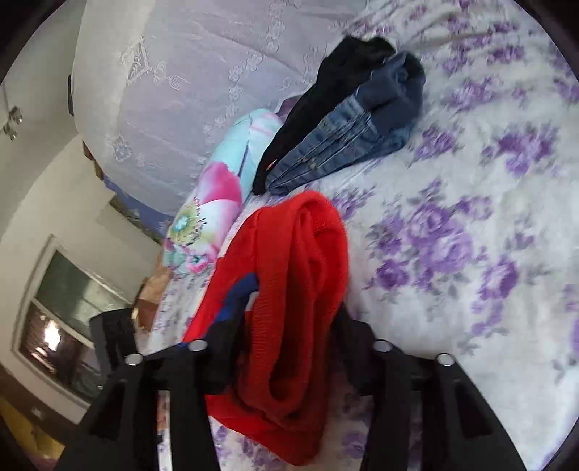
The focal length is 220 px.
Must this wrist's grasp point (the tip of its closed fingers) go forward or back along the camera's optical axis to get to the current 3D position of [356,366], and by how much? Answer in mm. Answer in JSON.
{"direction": "back", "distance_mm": 61}

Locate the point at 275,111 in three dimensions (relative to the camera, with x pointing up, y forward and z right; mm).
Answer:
(371, 526, -40)

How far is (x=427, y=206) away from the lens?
0.11 m

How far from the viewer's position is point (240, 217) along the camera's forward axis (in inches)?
16.87

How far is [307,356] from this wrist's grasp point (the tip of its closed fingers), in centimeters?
4.6

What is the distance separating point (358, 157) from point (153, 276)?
2.751 ft

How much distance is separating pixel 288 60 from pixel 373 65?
36.4cm

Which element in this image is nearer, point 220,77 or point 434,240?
point 434,240

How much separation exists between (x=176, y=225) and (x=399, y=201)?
372 mm

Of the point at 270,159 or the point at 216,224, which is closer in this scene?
the point at 270,159

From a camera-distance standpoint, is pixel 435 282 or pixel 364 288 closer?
pixel 435 282

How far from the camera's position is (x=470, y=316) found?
0.07 metres

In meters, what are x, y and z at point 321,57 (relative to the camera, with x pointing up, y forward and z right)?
(0.409, 0.347, 0.067)

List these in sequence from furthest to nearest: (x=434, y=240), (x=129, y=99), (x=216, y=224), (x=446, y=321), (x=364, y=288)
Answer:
1. (x=129, y=99)
2. (x=216, y=224)
3. (x=364, y=288)
4. (x=434, y=240)
5. (x=446, y=321)

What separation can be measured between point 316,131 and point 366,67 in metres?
0.09

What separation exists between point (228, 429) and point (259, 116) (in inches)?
24.03

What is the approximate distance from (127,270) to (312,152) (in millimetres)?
1877

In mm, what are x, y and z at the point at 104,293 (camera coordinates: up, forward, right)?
(-389, 1362, -1578)

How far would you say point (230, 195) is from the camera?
0.41 m

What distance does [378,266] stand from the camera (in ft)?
0.41

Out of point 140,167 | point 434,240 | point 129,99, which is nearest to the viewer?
point 434,240

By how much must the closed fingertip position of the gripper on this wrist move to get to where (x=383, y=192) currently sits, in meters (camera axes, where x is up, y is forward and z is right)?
(0.078, 0.026, 0.069)

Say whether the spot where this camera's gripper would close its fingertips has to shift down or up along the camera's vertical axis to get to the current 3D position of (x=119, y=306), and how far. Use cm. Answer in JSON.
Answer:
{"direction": "down", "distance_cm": 47.0}

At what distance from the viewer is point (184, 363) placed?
0.205 ft

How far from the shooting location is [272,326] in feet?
0.27

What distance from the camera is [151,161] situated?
0.78 metres

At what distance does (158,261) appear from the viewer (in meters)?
0.81
